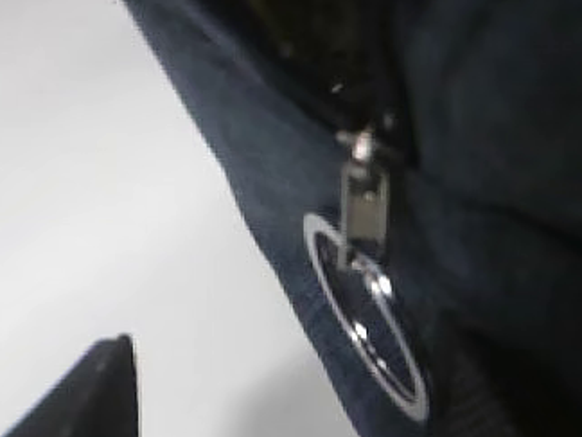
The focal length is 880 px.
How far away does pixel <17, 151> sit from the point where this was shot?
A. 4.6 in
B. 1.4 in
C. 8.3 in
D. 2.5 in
C. 8.3 in

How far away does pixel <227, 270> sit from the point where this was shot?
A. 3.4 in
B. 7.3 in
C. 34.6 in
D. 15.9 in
B. 7.3 in

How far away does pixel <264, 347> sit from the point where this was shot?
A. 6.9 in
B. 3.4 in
A. 6.9 in

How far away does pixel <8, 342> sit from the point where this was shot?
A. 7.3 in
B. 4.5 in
A. 7.3 in

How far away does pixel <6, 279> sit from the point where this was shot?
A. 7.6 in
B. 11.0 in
A. 7.6 in

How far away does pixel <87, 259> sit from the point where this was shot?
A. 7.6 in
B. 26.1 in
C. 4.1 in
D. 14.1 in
A. 7.6 in

